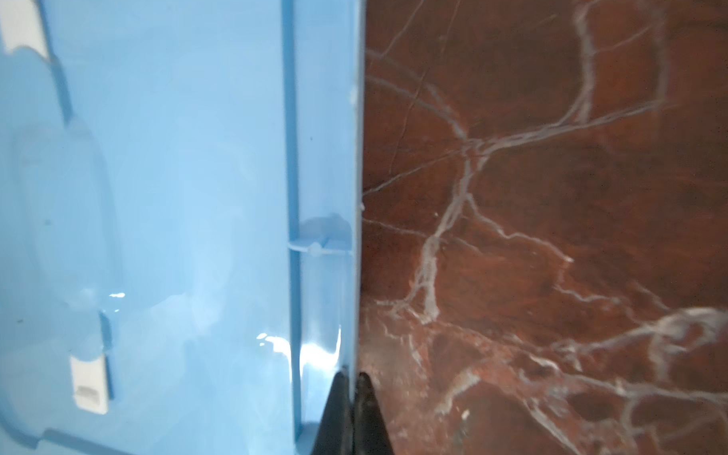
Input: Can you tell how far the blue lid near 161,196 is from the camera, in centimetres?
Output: 11.2
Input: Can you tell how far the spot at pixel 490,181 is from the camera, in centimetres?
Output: 12.7
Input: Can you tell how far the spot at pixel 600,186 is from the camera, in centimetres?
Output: 12.8
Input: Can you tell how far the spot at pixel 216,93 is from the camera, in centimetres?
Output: 10.3
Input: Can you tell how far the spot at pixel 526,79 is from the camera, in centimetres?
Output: 12.0
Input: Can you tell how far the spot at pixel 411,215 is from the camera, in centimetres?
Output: 13.0
